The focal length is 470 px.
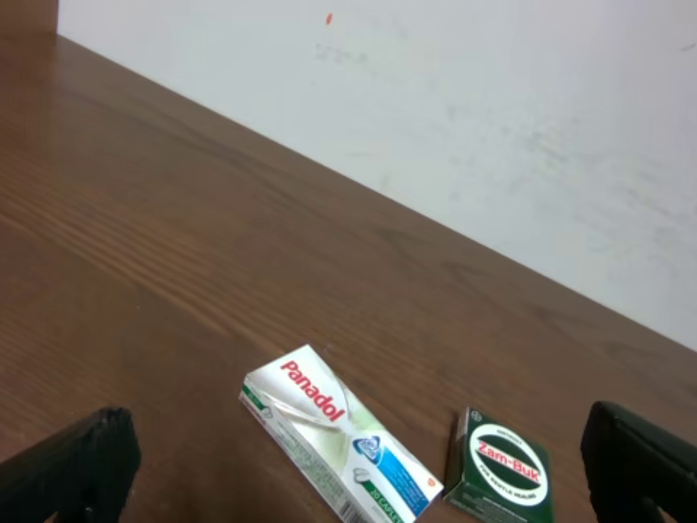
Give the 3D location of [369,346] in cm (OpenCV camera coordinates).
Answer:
(1.7, 6.8, 37.5)

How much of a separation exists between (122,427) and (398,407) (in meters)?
0.266

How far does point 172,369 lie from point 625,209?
1.670 feet

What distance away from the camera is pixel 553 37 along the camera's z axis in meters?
0.482

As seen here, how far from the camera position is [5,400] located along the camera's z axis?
23.9 centimetres

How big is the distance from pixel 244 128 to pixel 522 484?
52.0 centimetres

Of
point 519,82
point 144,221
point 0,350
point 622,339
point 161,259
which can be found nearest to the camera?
point 0,350

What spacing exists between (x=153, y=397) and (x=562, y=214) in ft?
1.599

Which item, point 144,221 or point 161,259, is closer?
point 161,259

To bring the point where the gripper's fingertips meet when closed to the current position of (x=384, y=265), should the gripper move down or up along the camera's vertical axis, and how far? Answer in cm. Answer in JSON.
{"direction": "up", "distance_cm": 3.0}

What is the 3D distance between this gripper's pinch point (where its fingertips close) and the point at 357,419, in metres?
0.187

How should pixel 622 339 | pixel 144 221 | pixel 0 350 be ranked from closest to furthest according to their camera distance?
pixel 0 350
pixel 144 221
pixel 622 339

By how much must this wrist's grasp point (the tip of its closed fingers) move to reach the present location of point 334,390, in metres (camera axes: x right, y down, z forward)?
(-0.007, 0.044, 0.189)

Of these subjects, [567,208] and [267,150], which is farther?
[267,150]

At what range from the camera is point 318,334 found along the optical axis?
365mm

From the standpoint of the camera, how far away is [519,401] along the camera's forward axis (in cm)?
38.9

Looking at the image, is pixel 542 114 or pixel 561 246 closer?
pixel 542 114

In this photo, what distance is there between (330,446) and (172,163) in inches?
13.94

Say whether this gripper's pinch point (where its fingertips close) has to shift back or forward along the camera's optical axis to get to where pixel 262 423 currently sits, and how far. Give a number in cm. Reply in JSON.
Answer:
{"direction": "forward", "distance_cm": 18.3}

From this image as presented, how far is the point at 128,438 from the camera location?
0.307ft

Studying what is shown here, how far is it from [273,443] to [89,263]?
18.6 cm

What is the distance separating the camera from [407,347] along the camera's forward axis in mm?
390

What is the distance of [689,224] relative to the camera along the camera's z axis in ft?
1.725

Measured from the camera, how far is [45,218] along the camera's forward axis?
0.355 metres

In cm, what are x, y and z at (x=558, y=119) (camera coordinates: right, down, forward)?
(23.0, -15.5, 51.5)

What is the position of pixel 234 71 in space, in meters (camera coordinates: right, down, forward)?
(-0.145, -0.240, 0.596)

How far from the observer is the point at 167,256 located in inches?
14.64
